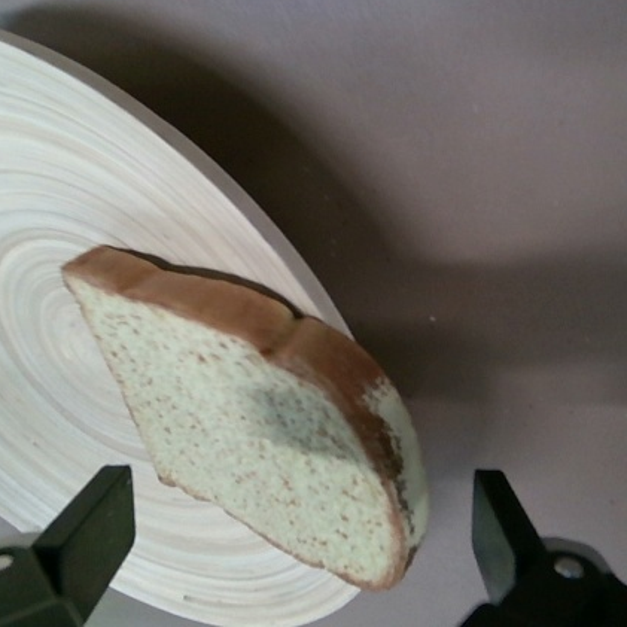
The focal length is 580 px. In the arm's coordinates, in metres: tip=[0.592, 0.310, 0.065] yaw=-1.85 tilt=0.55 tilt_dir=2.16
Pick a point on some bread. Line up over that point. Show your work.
Bread: at (270, 420)
Going straight down, the gripper lands at: (316, 465)
Error right in the image ≈ -0.016 m
Error up in the image ≈ 0.010 m
Image right, in the arm's axes = (cos(yaw), sin(yaw)) = (cos(-1.85), sin(-1.85)) = (-0.276, -0.961)
Image up, in the arm's axes = (-sin(yaw), cos(yaw)) = (0.961, -0.276)
Move = error right × image right + error up × image up = -0.016 × (-0.276, -0.961) + 0.010 × (0.961, -0.276) = (0.014, 0.013) m
Goal = tip + move = (0.592, 0.310) + (0.014, 0.013) = (0.606, 0.323) m
Distance to move = √(0.014² + 0.013²) = 0.019 m
Lined up already (within 0.02 m)? 0.019 < 0.02, so yes
